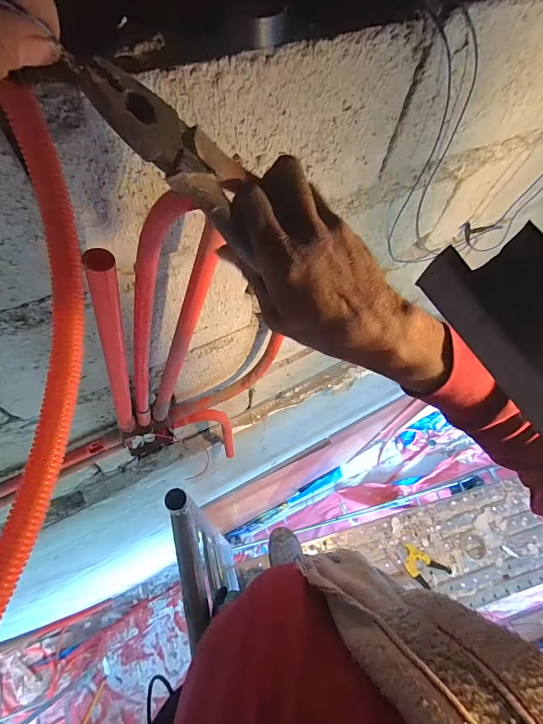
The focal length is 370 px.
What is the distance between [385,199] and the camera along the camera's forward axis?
1.947 feet

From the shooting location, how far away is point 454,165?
61.6 centimetres

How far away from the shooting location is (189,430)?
1007mm

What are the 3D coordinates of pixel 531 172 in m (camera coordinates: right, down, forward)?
(0.516, -0.376, 0.737)

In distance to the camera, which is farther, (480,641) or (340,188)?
(340,188)

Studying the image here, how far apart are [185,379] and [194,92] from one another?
512mm

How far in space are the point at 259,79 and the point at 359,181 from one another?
22.3 cm

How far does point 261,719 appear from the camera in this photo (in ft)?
0.815

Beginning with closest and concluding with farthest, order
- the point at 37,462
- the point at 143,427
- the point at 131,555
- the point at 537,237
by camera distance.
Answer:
the point at 537,237, the point at 37,462, the point at 143,427, the point at 131,555

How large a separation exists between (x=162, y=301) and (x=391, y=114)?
1.229 ft

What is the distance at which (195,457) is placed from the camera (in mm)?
1080

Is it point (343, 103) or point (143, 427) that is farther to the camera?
point (143, 427)

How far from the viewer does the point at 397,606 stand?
1.030 ft

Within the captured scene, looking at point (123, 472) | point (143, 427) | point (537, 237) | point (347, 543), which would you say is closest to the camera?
point (537, 237)

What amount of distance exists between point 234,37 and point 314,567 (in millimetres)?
518

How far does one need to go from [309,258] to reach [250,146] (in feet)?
0.736

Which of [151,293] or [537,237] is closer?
[537,237]

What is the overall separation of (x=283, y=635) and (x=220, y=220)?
0.340m

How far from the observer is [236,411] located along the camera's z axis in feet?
3.401

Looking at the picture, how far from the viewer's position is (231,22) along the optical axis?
303mm

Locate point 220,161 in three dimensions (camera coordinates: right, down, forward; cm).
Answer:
(-3.1, -12.4, 22.9)

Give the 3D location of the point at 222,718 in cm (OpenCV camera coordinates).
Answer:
(-3.5, 25.6, 26.6)

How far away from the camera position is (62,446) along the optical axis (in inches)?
9.61
